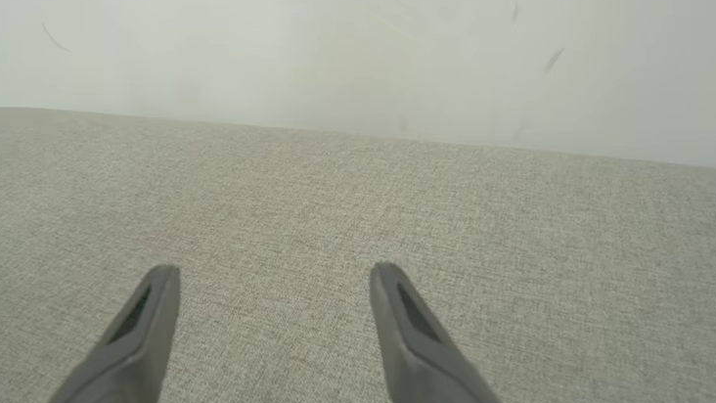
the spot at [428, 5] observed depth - 15.6 inches
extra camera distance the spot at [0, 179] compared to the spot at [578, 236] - 2.4 inches
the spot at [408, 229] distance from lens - 8.5 inches
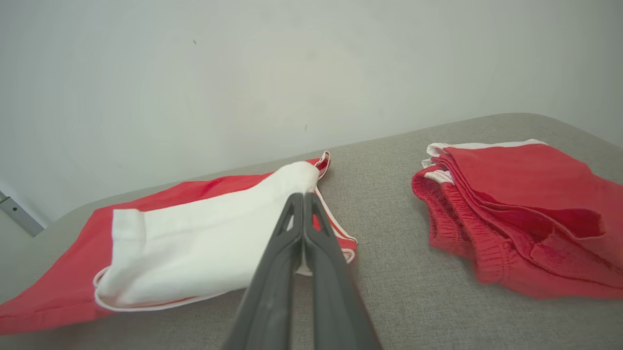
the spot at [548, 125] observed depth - 13.6 inches
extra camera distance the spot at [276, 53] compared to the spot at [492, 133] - 5.9 inches
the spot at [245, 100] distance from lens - 21.7 inches
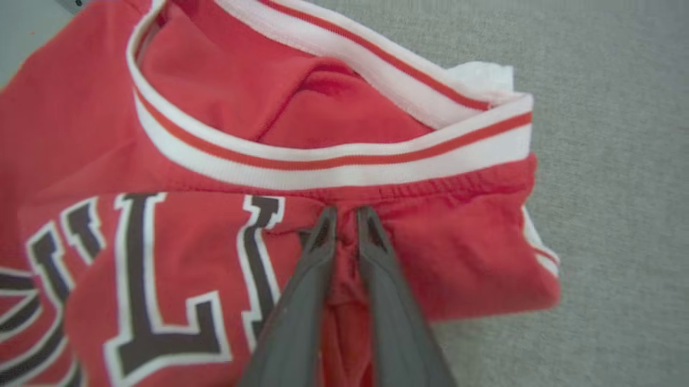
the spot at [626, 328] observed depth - 3.2 inches
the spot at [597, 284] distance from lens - 3.5 inches
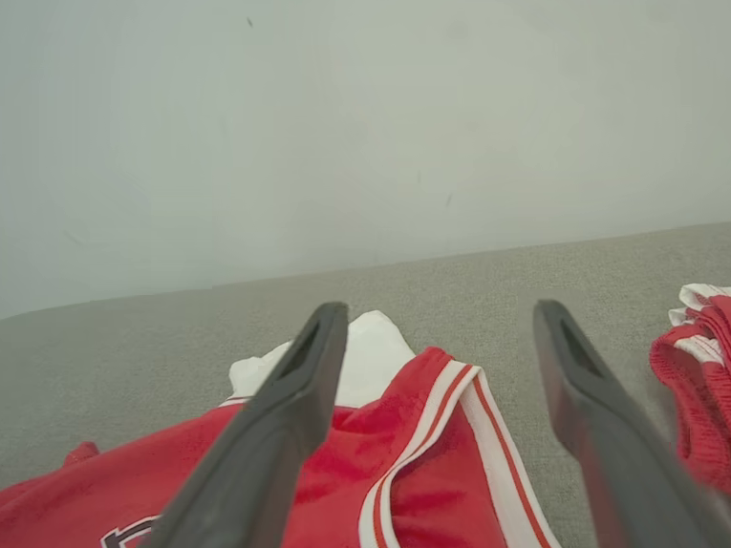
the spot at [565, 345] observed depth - 3.5 inches
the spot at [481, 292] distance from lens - 15.0 inches
